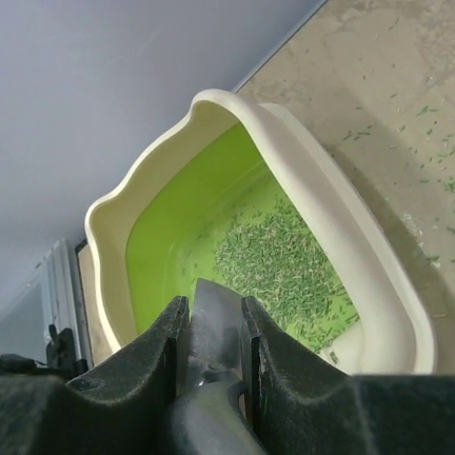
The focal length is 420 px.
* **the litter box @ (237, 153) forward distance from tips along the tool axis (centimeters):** 33
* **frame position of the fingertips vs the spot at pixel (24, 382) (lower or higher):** higher
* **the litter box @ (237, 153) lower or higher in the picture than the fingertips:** higher
